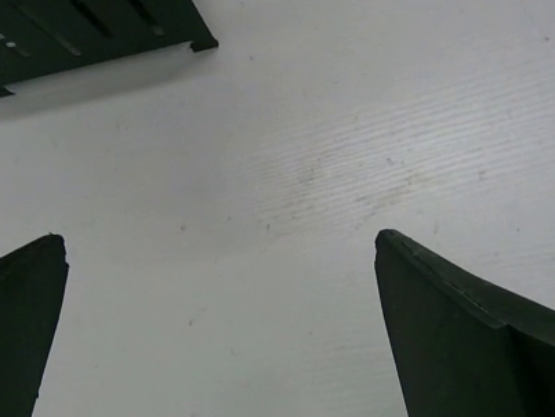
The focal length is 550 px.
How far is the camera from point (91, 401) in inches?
14.46

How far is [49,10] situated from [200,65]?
0.382 ft

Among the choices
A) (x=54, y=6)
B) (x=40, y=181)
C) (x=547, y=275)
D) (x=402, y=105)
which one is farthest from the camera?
(x=40, y=181)

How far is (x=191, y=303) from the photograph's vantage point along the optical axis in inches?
14.44

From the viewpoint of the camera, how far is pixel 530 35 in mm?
359

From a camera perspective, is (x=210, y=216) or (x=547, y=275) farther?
(x=210, y=216)

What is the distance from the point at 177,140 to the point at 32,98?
5.01 inches

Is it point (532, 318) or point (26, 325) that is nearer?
point (532, 318)

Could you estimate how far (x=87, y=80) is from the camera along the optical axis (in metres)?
0.403

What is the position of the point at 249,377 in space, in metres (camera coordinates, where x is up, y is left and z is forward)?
(-0.107, 0.019, 0.354)

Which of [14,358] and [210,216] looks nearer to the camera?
[14,358]

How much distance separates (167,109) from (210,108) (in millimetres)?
32

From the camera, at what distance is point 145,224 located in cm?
38.0

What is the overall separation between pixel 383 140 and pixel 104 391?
0.251 metres

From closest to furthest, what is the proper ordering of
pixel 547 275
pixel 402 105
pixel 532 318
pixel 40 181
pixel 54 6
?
pixel 532 318
pixel 54 6
pixel 547 275
pixel 402 105
pixel 40 181

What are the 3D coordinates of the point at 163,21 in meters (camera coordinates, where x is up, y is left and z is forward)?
(0.122, 0.074, 0.343)

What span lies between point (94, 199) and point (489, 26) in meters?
0.297

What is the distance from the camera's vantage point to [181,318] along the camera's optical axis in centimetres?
36.6

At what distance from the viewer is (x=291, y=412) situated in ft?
1.140

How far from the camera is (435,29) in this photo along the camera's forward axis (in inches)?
14.53

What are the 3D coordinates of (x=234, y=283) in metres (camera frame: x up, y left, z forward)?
(-0.049, 0.029, 0.364)

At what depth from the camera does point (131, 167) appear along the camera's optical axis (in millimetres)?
387

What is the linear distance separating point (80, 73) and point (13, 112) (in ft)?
0.207
